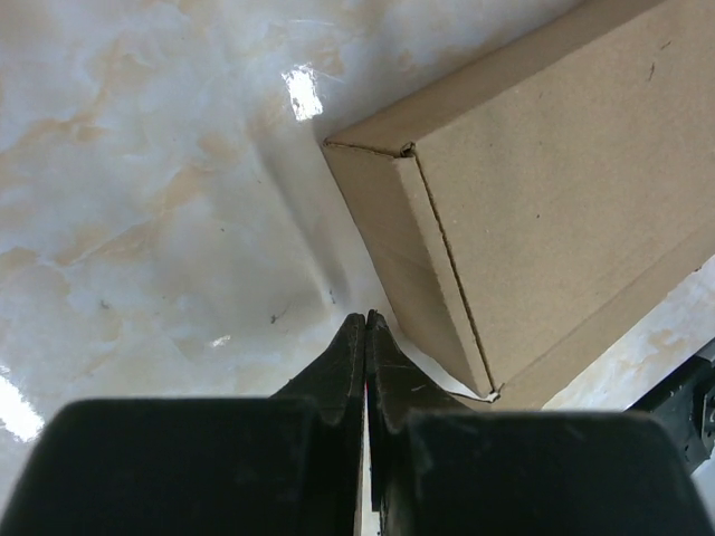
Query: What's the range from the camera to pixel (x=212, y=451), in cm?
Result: About 3.2cm from the camera.
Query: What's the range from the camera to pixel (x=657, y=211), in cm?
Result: About 15.8cm from the camera.
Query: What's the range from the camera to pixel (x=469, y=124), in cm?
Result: About 11.1cm from the camera.
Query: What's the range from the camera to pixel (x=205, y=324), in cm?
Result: About 14.8cm from the camera.
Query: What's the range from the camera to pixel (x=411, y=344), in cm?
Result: About 19.4cm from the camera.
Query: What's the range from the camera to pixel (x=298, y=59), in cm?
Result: About 13.7cm from the camera.
